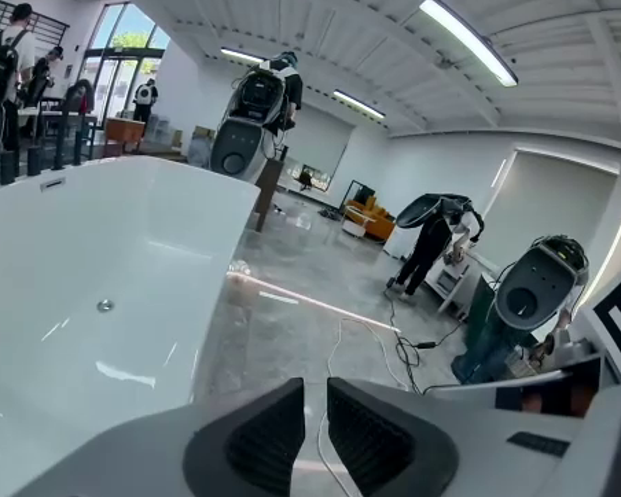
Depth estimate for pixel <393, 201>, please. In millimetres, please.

4657 mm

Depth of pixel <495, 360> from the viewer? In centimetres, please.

90.2 cm

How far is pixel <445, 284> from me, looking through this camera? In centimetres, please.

225.4 cm

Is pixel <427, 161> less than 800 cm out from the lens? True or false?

True

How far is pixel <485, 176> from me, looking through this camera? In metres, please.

2.566 m

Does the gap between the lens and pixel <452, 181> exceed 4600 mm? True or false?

False

